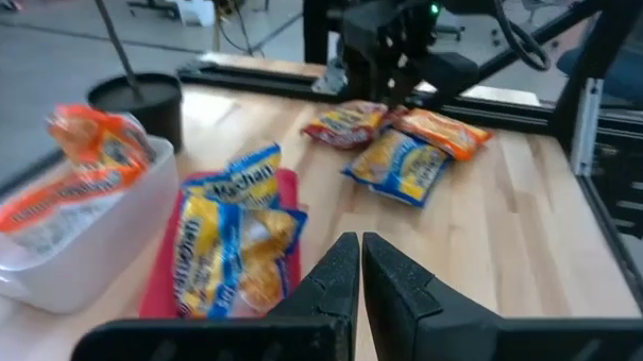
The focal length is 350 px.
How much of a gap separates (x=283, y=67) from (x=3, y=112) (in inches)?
107.63

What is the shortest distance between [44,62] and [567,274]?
414.1 centimetres

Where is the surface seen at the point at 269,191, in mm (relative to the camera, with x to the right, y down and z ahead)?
(-52, 12, 351)

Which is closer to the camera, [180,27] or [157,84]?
[157,84]

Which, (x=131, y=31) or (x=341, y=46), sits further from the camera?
(x=131, y=31)

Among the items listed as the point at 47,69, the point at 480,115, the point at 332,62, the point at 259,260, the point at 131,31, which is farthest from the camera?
the point at 131,31

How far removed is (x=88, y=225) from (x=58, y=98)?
304.8cm

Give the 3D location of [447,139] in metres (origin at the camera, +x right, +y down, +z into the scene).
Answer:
(0.192, -0.062, 0.517)

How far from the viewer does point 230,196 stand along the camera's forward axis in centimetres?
34.4

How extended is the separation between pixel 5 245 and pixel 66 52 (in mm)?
3999

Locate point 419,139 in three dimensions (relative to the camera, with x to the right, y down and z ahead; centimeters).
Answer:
(15.0, -6.2, 52.4)

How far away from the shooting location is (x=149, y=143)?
393mm

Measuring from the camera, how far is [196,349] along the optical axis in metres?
0.04

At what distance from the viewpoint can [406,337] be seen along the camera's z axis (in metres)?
0.06

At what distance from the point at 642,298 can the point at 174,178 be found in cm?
52.4

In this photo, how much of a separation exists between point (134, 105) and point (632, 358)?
0.51 m

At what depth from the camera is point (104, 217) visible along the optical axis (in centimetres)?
31.6

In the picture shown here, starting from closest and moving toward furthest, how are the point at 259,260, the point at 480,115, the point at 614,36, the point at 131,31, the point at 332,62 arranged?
1. the point at 259,260
2. the point at 614,36
3. the point at 480,115
4. the point at 332,62
5. the point at 131,31

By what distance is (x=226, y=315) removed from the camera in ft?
0.96

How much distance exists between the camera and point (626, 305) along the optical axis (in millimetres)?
342

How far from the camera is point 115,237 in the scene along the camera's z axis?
33.3cm

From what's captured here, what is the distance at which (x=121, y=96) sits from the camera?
0.49 metres
